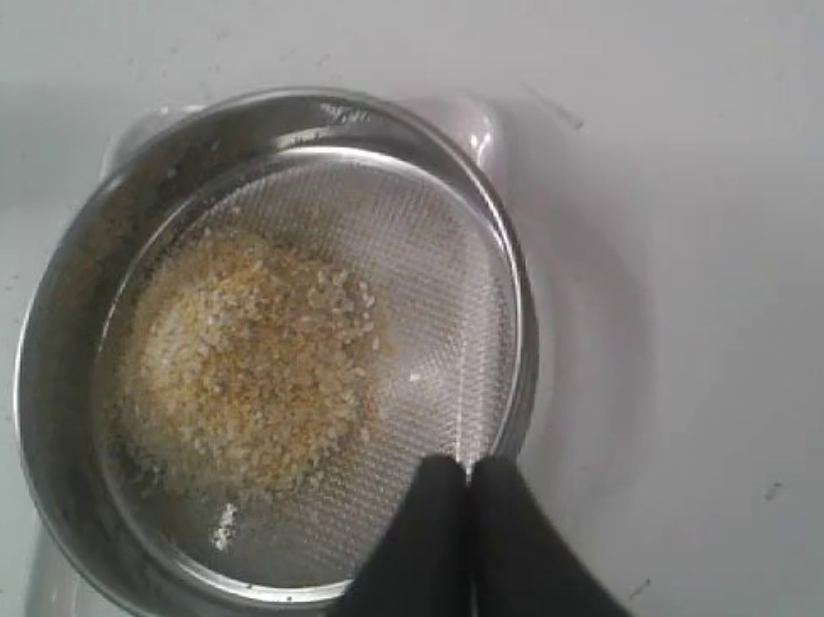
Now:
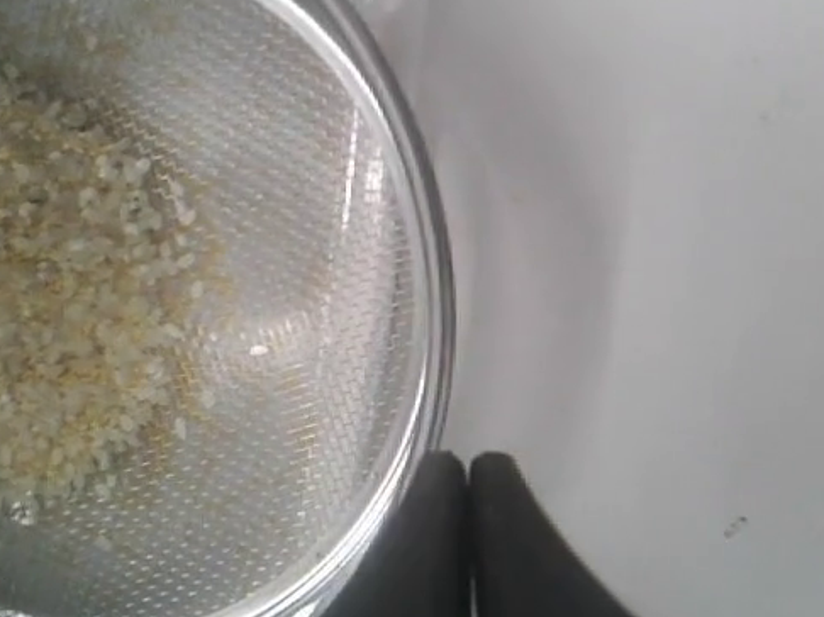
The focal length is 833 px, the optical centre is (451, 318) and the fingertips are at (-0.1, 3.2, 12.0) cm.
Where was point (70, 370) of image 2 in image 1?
[298, 397]
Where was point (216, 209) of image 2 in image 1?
[386, 305]
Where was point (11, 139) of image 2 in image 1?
[269, 265]
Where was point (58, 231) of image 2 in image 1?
[295, 311]
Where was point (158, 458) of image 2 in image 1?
[351, 457]
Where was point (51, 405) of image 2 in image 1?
[286, 421]
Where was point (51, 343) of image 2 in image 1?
[288, 377]
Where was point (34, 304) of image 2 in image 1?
[280, 351]
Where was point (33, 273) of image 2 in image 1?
[280, 334]
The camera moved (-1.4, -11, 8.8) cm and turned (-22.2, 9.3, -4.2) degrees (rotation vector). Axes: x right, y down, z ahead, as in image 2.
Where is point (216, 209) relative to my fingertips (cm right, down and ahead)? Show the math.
Same point in image 1: (386, 305)
Lens distortion: small
With the camera's turn undone = (386, 305) rotated by (22.2, -9.3, 4.2) degrees = (247, -54)
Shift in y = -54 - 209 = -263 px
Pixels from centre = -54 - 318 = -372 px
Depth = (focal length * move down - pixels from centre * move ahead) / shift = (833 * (-11) - (-372) * 8.8) / (-263) = (-9163 - (-3273.6)) / (-263) = -5889.4 / (-263) = 22.4 cm
Right of the camera = (x - centre x) * depth / focal length = (216 - 451) * 22.4 / 833 = -6.3 cm
Down from the camera = (y - centre y) * depth / focal length = (209 - 318) * 22.4 / 833 = -2.9 cm
Offset = (right, down, depth) - fingertips = (-6.3, -2.9, 22.4) - (-0.1, 3.2, 12.0) = (-6.2, -6.1, 10.4) cm
Would closing now pinch that exact spot? no
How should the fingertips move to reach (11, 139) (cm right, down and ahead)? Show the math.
Same point in image 1: (269, 265)
Lens distortion: small
With the camera's turn undone = (269, 265) rotated by (22.2, -9.3, 4.2) degrees = (107, -121)
Shift in y = -121 - 139 = -260 px
Pixels from centre = -121 - 318 = -439 px
Depth = (focal length * move down - pixels from centre * move ahead) / shift = (833 * (-11) - (-439) * 8.8) / (-260) = (-9163 - (-3863.2)) / (-260) = -5299.8 / (-260) = 20.4 cm
Right of the camera = (x - centre x) * depth / focal length = (11 - 451) * 20.4 / 833 = -10.8 cm
Down from the camera = (y - centre y) * depth / focal length = (139 - 318) * 20.4 / 833 = -4.4 cm
Offset = (right, down, depth) - fingertips = (-10.8, -4.4, 20.4) - (-0.1, 3.2, 12.0) = (-10.7, -7.6, 8.4) cm
Would closing now pinch that exact spot? no
